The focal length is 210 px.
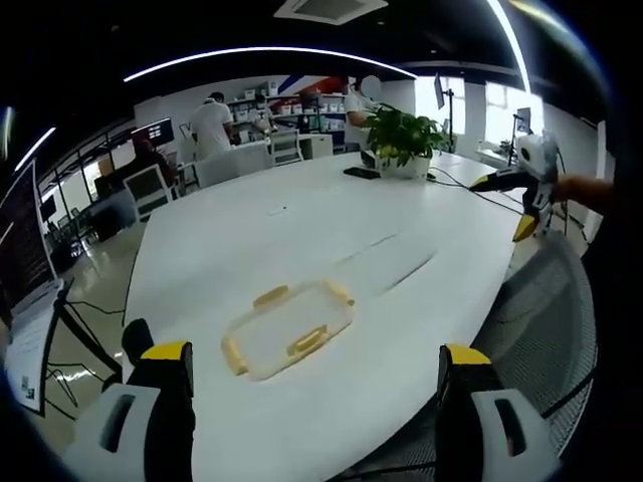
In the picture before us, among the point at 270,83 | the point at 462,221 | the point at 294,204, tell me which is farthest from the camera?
the point at 270,83

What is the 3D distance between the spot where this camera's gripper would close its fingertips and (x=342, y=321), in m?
0.181

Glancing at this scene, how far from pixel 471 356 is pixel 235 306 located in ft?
1.096

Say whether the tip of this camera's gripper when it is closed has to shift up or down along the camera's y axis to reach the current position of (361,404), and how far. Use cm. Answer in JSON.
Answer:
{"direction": "down", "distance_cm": 12.7}

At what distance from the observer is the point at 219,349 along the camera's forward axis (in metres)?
0.258

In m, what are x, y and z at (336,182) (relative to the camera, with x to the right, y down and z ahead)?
(0.073, -0.264, 0.820)

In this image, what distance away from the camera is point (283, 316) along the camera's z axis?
30.7 cm

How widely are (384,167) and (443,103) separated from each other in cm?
162.0

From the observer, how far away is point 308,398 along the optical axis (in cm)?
20.3

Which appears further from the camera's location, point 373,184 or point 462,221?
point 373,184

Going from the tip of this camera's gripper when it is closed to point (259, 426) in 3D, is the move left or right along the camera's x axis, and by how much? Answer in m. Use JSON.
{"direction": "left", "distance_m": 0.063}

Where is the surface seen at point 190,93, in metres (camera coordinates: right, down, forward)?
(-3.458, -4.194, 3.825)

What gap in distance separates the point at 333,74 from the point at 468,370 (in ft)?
23.298

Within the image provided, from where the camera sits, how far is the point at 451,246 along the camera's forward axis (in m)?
0.419

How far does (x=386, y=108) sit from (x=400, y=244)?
2.380 feet

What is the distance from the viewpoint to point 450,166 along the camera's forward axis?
110.8 cm

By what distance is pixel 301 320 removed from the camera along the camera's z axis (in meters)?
0.300

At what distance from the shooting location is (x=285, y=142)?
3.054 m

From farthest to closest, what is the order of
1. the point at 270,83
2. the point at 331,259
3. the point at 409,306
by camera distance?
the point at 270,83 → the point at 331,259 → the point at 409,306

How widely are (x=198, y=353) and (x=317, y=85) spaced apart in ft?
22.402

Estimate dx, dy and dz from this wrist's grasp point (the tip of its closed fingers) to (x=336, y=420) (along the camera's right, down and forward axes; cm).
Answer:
(2.3, 13.9, 5.3)

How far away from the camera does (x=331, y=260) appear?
41.3cm

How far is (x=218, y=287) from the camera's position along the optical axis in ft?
1.205

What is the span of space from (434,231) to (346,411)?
44.8cm

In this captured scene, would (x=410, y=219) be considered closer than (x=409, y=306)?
No

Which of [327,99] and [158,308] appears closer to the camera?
[158,308]

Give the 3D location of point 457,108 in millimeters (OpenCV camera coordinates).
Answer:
(3520, -3509, 3599)
